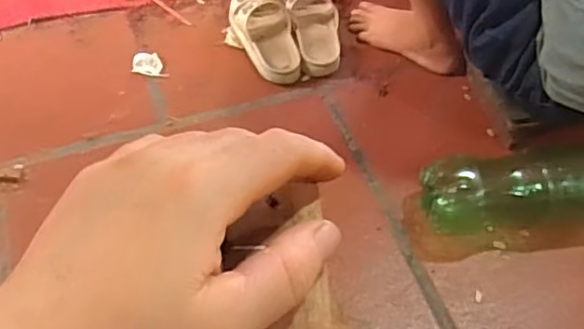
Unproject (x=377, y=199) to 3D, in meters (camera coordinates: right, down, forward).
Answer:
(0.122, 0.049, 0.890)

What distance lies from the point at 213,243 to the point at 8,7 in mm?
1054

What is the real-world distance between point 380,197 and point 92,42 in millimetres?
568

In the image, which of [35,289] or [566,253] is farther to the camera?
[566,253]

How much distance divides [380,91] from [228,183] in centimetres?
82.1

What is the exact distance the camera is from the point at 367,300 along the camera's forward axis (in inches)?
31.23

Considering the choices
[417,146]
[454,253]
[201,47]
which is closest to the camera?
[454,253]

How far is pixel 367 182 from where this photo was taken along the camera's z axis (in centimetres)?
90.5

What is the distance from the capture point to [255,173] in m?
0.211

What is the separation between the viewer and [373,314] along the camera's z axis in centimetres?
78.4

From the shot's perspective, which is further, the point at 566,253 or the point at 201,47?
the point at 201,47

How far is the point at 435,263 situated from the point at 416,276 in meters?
0.032

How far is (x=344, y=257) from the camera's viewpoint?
2.697 ft

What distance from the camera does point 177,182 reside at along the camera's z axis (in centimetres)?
20.3

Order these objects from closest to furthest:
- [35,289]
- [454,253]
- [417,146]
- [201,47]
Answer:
[35,289] < [454,253] < [417,146] < [201,47]

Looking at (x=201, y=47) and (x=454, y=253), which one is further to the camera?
(x=201, y=47)

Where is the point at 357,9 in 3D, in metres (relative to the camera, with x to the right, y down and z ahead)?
(0.117, -0.280, 1.086)

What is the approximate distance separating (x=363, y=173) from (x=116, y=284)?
2.429 ft

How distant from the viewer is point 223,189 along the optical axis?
0.205 m

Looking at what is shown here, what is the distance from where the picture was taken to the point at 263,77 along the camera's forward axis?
1.001 metres

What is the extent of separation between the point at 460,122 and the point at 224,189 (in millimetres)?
815

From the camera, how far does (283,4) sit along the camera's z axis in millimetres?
1044

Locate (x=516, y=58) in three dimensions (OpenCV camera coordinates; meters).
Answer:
(0.287, -0.137, 0.784)
